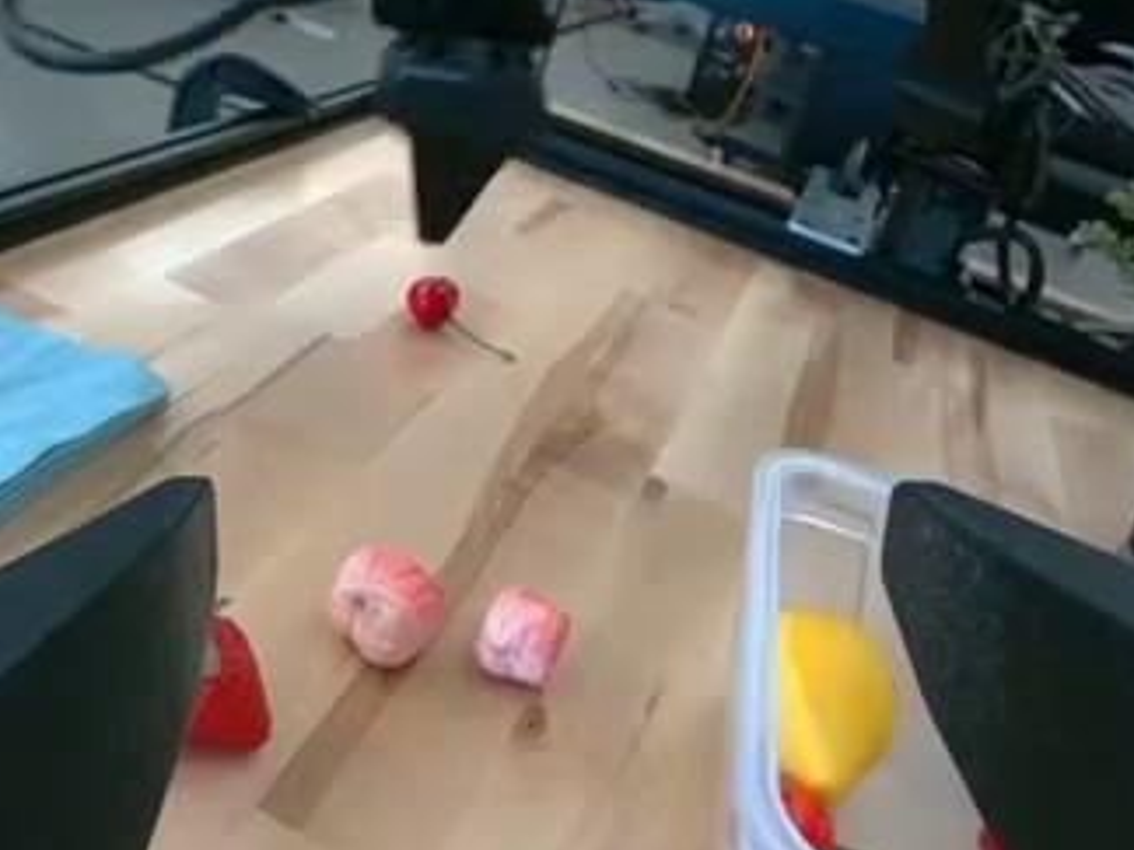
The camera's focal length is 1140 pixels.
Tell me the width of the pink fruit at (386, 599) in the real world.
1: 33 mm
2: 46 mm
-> 1
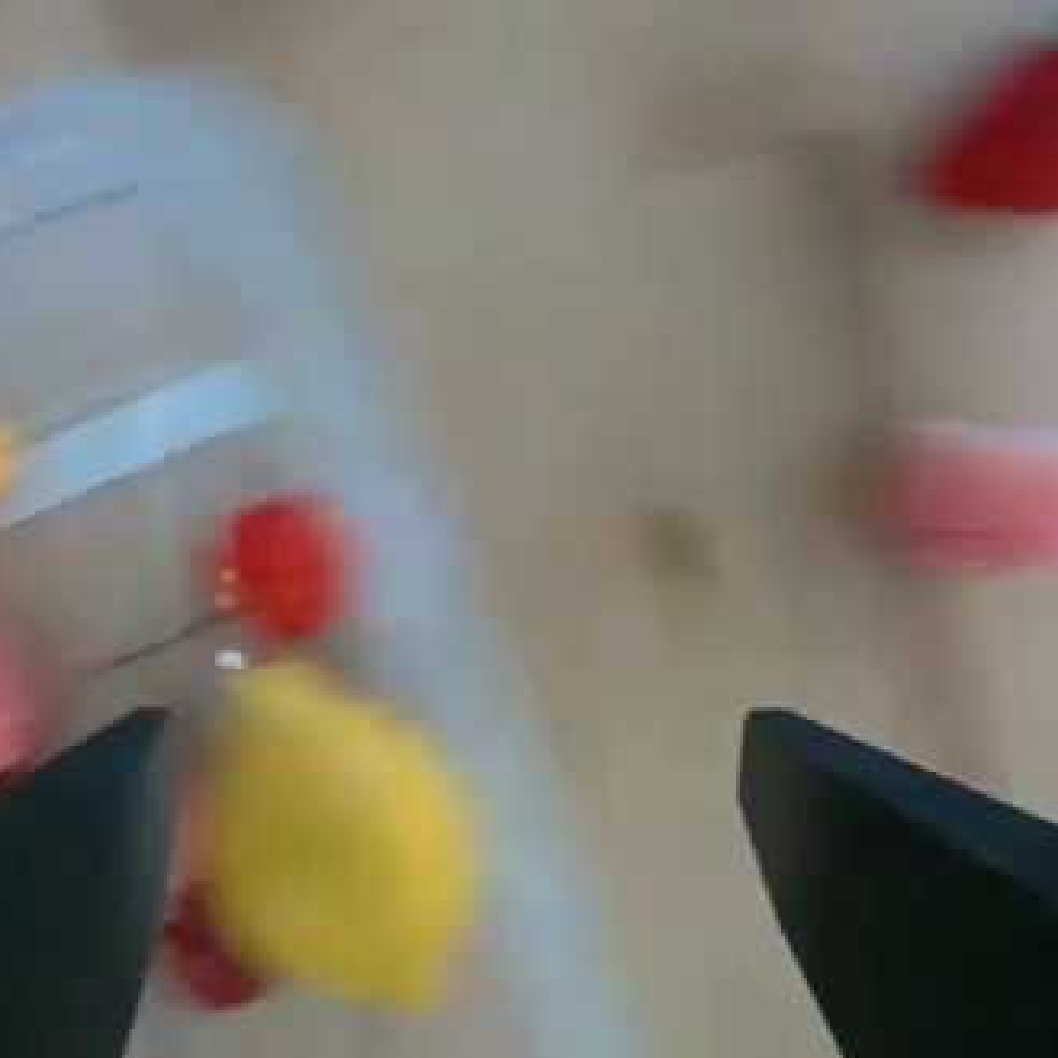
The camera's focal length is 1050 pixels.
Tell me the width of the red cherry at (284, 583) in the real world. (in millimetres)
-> 22 mm.
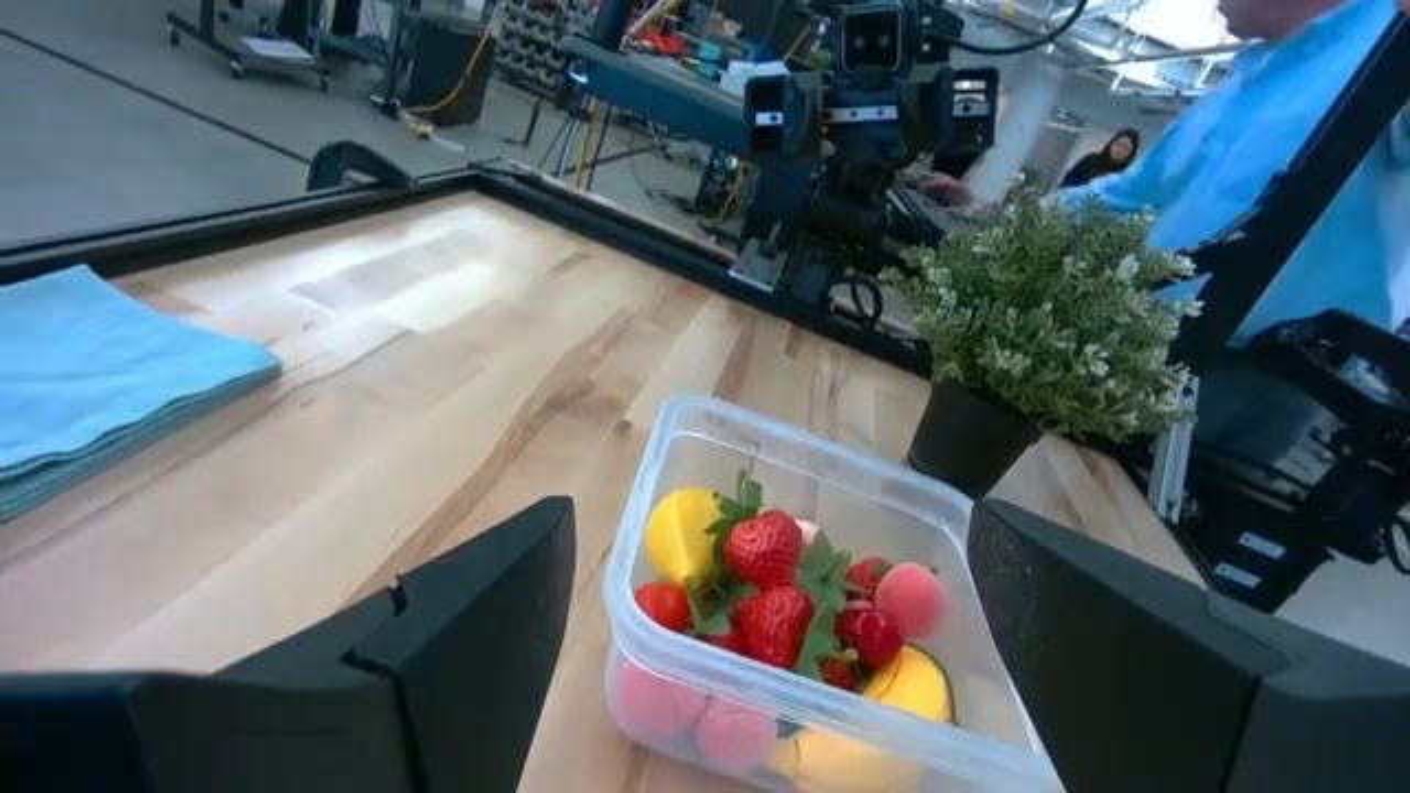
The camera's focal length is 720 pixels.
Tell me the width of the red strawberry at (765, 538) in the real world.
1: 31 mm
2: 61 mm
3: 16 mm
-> 1
